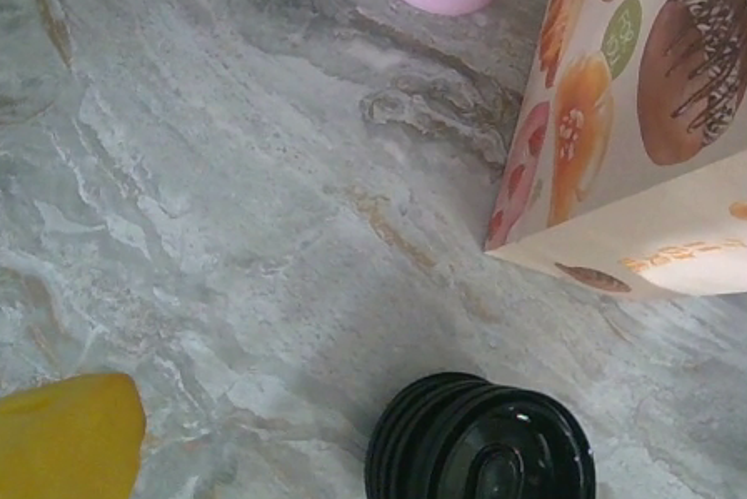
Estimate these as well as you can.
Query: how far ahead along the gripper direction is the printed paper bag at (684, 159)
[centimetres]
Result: Approximately 14.0cm.
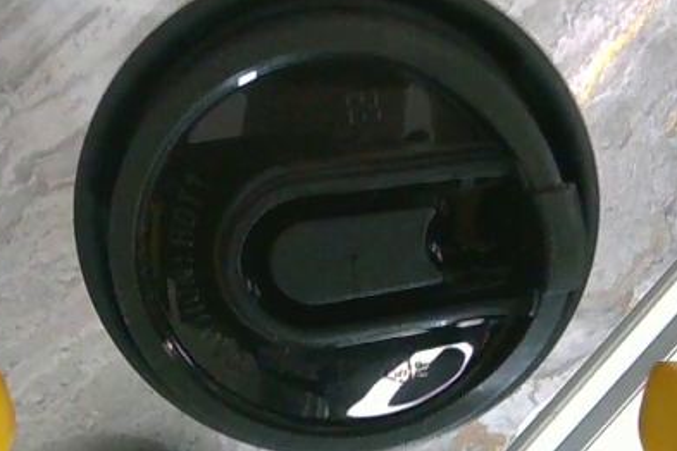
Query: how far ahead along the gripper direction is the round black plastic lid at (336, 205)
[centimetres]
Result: Approximately 1.8cm.
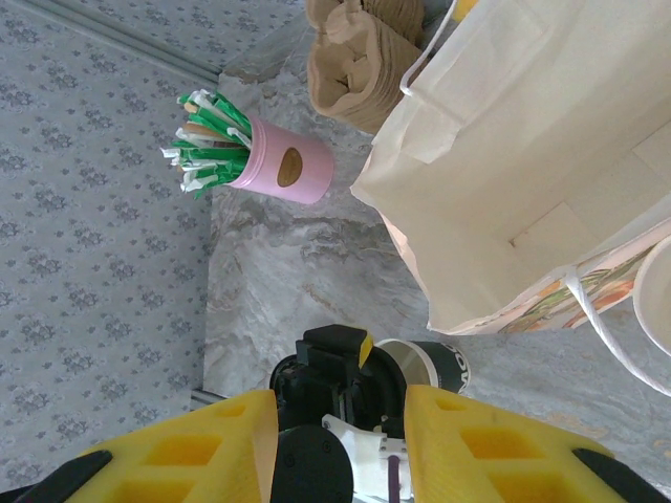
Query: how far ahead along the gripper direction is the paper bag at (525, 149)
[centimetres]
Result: Approximately 25.1cm.
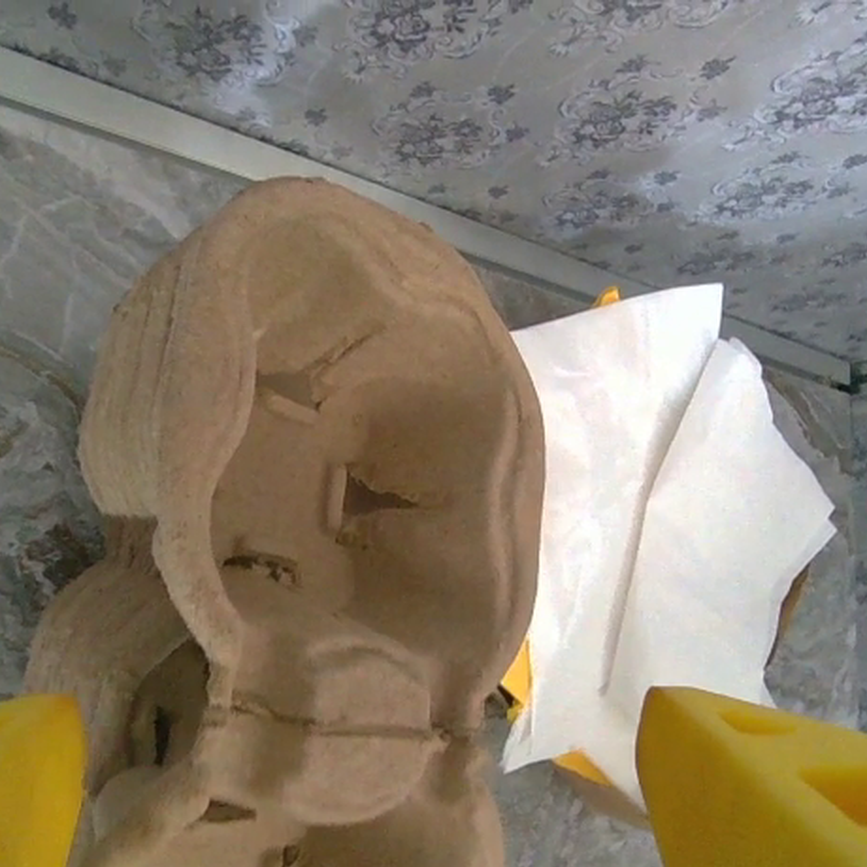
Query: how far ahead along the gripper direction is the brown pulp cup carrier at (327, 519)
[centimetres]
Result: Approximately 10.2cm.
